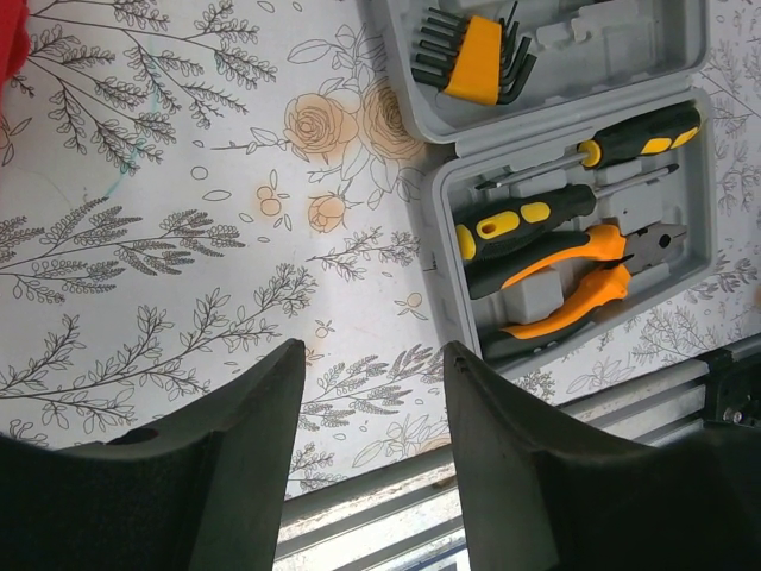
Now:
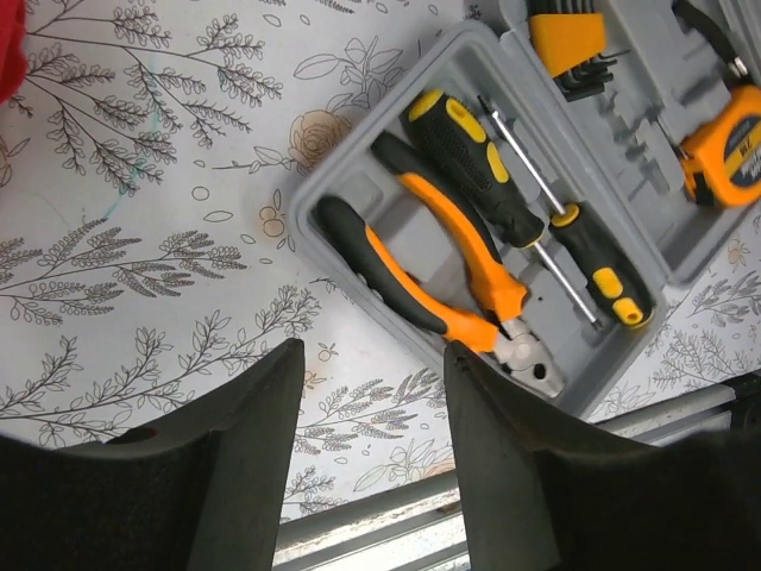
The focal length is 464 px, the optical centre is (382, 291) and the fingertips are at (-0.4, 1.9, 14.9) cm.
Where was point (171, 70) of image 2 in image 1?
[170, 53]
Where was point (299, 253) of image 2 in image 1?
[295, 232]
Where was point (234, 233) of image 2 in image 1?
[233, 212]
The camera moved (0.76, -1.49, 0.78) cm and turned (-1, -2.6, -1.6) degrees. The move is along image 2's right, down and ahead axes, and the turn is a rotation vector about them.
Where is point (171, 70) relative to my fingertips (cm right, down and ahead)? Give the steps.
Match in image 1: (170, 53)
Lens distortion: small
Corrected for the turn = (170, 53) rotated by (1, 2.6, 1.6) degrees = (200, 42)
Disparity in x = 200 - 171 = 29 px
Pixels from centre = 200 - 382 = -182 px
Depth = (focal length * move right - pixels from centre * move ahead) / disparity = (464 * 0.76 - (-182) * 0.78) / 29 = (352.64 - (-141.96)) / 29 = 494.6 / 29 = 17.1 cm
Right of the camera = (x - centre x) * depth / focal length = (171 - 382) * 17.1 / 464 = -7.8 cm
Down from the camera = (y - centre y) * depth / focal length = (70 - 291) * 17.1 / 464 = -8.1 cm
From the fingertips = (right, down, depth) - fingertips = (-7.8, -8.1, 17.1) - (-0.4, 1.9, 14.9) = (-7.4, -10.0, 2.2) cm
Between the fingers? no
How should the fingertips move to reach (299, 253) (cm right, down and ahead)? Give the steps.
Match in image 1: (295, 232)
Lens distortion: small
Corrected for the turn = (295, 232) rotated by (1, 2.6, 1.6) degrees = (318, 222)
Disparity in y = 222 - 253 = -31 px
Pixels from centre = 222 - 291 = -69 px
Depth = (focal length * move down - pixels from centre * move ahead) / disparity = (464 * (-1.49) - (-69) * 0.78) / (-31) = (-691.36 - (-53.82)) / (-31) = -637.54 / (-31) = 20.6 cm
Right of the camera = (x - centre x) * depth / focal length = (299 - 382) * 20.6 / 464 = -3.7 cm
Down from the camera = (y - centre y) * depth / focal length = (253 - 291) * 20.6 / 464 = -1.7 cm
From the fingertips = (right, down, depth) - fingertips = (-3.7, -1.7, 20.6) - (-0.4, 1.9, 14.9) = (-3.3, -3.6, 5.7) cm
Between the fingers? no
